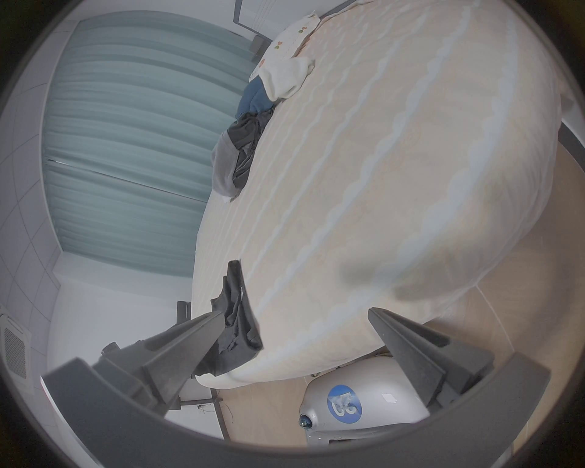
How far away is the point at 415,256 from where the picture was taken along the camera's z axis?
0.092 m

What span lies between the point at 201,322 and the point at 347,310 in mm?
112

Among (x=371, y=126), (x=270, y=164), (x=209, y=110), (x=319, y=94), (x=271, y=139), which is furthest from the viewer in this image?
(x=209, y=110)

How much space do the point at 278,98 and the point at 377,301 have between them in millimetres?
512

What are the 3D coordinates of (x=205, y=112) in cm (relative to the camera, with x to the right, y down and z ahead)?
(-79.8, -111.8, 111.0)

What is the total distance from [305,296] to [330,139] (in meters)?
0.195

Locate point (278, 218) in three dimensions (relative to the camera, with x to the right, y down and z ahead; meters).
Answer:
(-0.021, -0.026, 0.247)

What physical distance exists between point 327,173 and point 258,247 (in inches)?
6.99

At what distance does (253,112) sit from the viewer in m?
0.414

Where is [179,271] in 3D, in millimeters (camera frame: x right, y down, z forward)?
(-1935, 629, 2305)

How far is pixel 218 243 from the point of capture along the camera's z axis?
22.26 inches

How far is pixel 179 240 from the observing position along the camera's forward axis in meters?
1.930

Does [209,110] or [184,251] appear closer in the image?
[209,110]

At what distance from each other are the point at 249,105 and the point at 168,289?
9.440 ft

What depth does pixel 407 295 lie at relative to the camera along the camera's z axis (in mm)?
94

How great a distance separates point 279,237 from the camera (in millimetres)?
234

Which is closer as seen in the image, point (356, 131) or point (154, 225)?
point (356, 131)

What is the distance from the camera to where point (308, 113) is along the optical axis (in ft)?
0.797

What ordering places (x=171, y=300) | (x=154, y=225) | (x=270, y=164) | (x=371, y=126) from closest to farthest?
(x=371, y=126), (x=270, y=164), (x=154, y=225), (x=171, y=300)

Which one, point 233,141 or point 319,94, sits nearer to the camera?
point 319,94

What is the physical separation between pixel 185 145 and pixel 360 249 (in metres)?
1.795

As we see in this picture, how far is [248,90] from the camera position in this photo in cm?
35.7

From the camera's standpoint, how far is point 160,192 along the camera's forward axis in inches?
55.92
